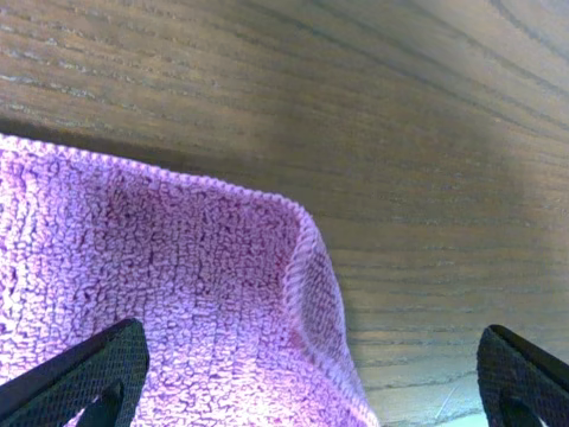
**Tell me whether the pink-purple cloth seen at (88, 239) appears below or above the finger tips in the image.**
above

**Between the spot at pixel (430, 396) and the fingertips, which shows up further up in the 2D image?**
the fingertips

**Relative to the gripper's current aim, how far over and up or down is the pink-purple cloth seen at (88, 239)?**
left: 62 mm and up: 19 mm

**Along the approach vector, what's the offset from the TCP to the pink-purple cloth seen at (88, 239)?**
23 mm

